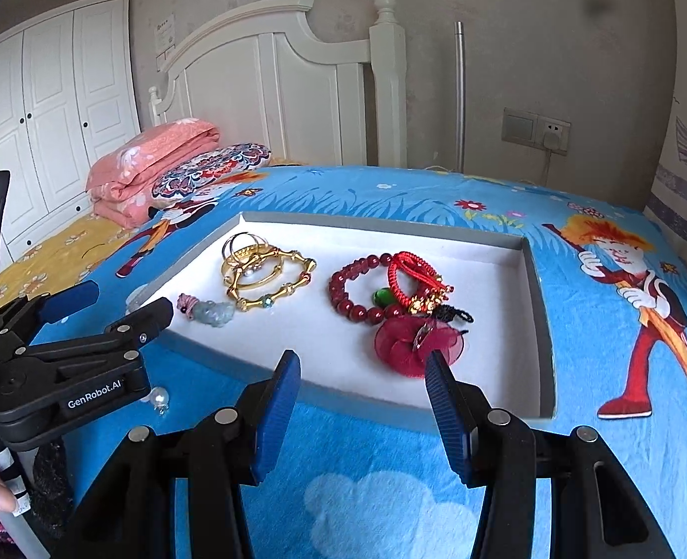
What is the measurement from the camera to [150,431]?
65 millimetres

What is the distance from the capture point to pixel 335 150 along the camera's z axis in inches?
35.20

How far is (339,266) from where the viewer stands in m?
0.263

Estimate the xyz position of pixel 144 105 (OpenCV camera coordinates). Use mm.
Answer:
(-1358, -1161, 1500)

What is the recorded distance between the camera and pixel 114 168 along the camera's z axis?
0.862m

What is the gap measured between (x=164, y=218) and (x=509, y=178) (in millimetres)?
777

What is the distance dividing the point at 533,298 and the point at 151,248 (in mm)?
431

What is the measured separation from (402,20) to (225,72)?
722 mm

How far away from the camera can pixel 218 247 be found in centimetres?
29.4

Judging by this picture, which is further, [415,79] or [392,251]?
[415,79]

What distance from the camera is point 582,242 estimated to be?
27.0 centimetres

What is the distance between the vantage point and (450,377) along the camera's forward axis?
0.307 ft

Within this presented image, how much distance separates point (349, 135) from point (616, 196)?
0.765 meters

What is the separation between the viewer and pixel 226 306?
221 millimetres

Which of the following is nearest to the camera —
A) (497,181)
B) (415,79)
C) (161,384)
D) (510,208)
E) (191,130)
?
(161,384)

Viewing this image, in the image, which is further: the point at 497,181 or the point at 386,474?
the point at 497,181

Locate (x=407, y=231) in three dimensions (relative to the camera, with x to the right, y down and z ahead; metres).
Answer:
(0.056, -0.043, 0.264)

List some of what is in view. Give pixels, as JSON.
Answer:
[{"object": "red corded bracelet", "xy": [415, 273]}]
